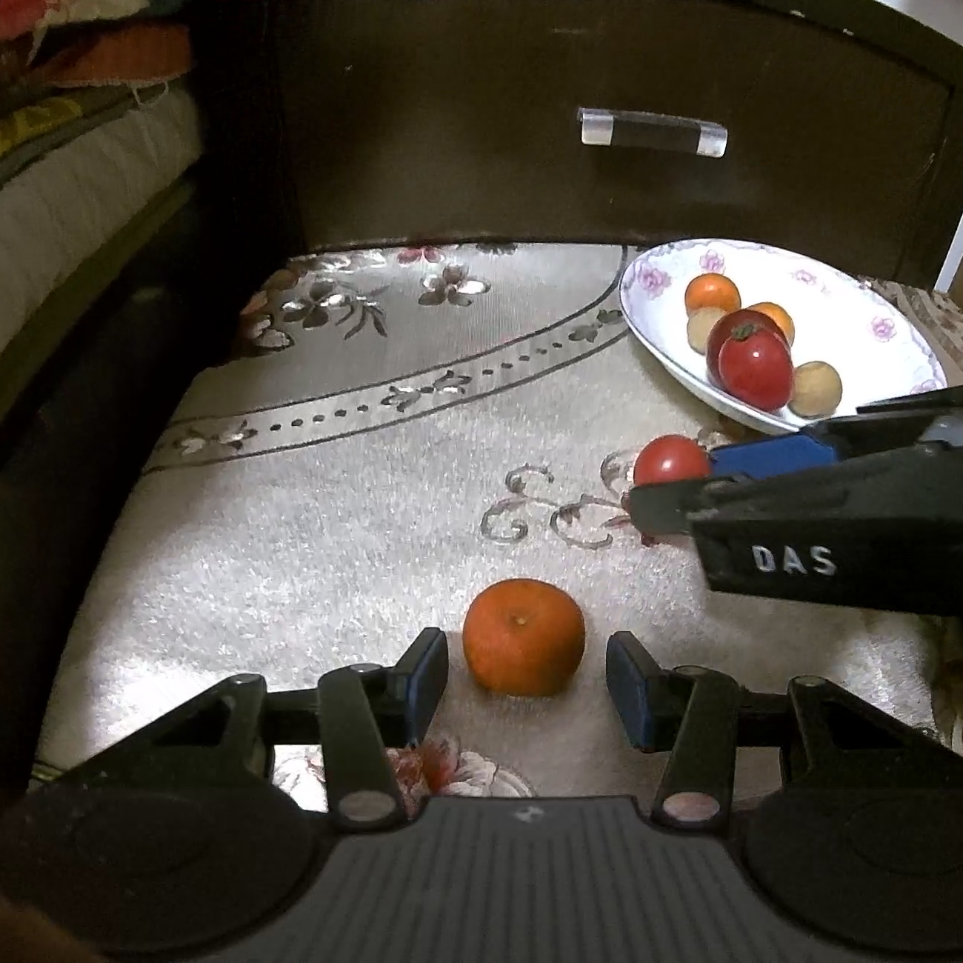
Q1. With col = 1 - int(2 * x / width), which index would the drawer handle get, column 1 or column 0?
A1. column 0

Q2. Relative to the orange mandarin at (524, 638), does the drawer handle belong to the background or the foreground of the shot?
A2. the background

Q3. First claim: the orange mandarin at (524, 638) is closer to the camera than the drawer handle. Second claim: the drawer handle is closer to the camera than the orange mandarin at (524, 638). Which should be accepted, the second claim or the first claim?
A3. the first claim

